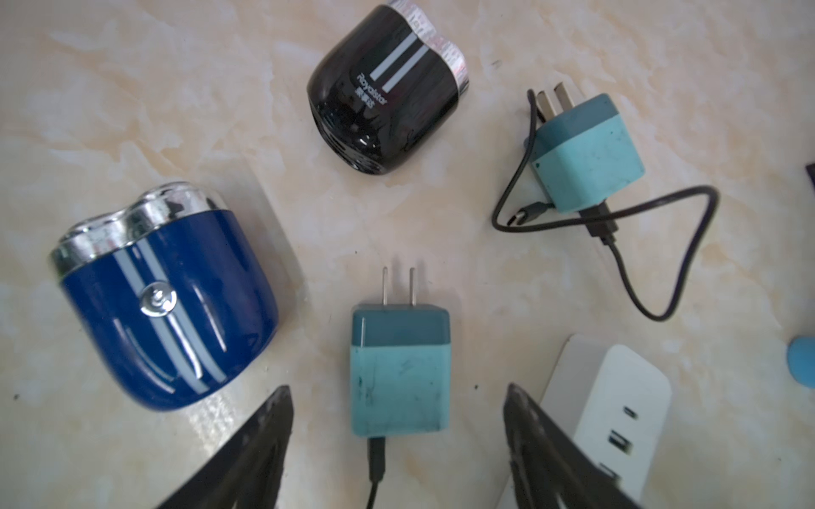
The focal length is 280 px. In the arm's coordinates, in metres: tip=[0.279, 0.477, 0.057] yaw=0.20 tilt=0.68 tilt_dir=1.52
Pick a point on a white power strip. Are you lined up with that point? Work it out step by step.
White power strip: at (617, 396)
Going straight down, the gripper lands at: (391, 392)
Offset right in the image ≈ 0.105 m
Offset up in the image ≈ -0.006 m
Image right, in the arm's axes = (cos(yaw), sin(yaw)) = (cos(0.20), sin(0.20)) = (0.980, 0.199)
Image up, in the arm's axes = (-sin(yaw), cos(yaw)) = (-0.199, 0.980)
Move = offset right × image right + offset up × image up = 0.105 × (0.980, 0.199) + (-0.006) × (-0.199, 0.980) = (0.104, 0.015) m
Target = tip + move = (0.279, 0.477) + (0.104, 0.015) = (0.383, 0.492) m
Distance to move = √(0.104² + 0.015²) = 0.105 m
Lined up (within 0.02 m)? 0.105 ≥ 0.02, so no
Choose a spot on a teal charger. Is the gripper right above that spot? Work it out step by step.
Teal charger: at (399, 378)
Going straight down, the gripper lands at: (391, 392)
Offset right in the image ≈ 0.003 m
Offset up in the image ≈ 0.005 m
Image right, in the arm's axes = (cos(yaw), sin(yaw)) = (cos(0.20), sin(0.20)) = (0.980, 0.199)
Image up, in the arm's axes = (-sin(yaw), cos(yaw)) = (-0.199, 0.980)
Move = offset right × image right + offset up × image up = 0.003 × (0.980, 0.199) + 0.005 × (-0.199, 0.980) = (0.002, 0.005) m
Target = tip + move = (0.279, 0.477) + (0.002, 0.005) = (0.281, 0.482) m
Distance to move = √(0.002² + 0.005²) = 0.005 m
Lined up (within 0.02 m)? 0.005 < 0.02, so yes
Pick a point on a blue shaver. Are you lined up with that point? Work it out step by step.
Blue shaver: at (163, 299)
Going straight down, the gripper lands at: (391, 392)
Offset right in the image ≈ -0.077 m
Offset up in the image ≈ 0.032 m
Image right, in the arm's axes = (cos(yaw), sin(yaw)) = (cos(0.20), sin(0.20)) = (0.980, 0.199)
Image up, in the arm's axes = (-sin(yaw), cos(yaw)) = (-0.199, 0.980)
Move = offset right × image right + offset up × image up = -0.077 × (0.980, 0.199) + 0.032 × (-0.199, 0.980) = (-0.082, 0.016) m
Target = tip + move = (0.279, 0.477) + (-0.082, 0.016) = (0.197, 0.493) m
Distance to move = √((-0.082)² + 0.016²) = 0.084 m
Lined up (within 0.02 m)? 0.084 ≥ 0.02, so no
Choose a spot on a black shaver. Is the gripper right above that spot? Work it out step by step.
Black shaver: at (388, 92)
Going straight down, the gripper lands at: (391, 392)
Offset right in the image ≈ -0.005 m
Offset up in the image ≈ 0.111 m
Image right, in the arm's axes = (cos(yaw), sin(yaw)) = (cos(0.20), sin(0.20)) = (0.980, 0.199)
Image up, in the arm's axes = (-sin(yaw), cos(yaw)) = (-0.199, 0.980)
Move = offset right × image right + offset up × image up = -0.005 × (0.980, 0.199) + 0.111 × (-0.199, 0.980) = (-0.027, 0.108) m
Target = tip + move = (0.279, 0.477) + (-0.027, 0.108) = (0.252, 0.585) m
Distance to move = √((-0.027)² + 0.108²) = 0.111 m
Lined up (within 0.02 m)? 0.111 ≥ 0.02, so no
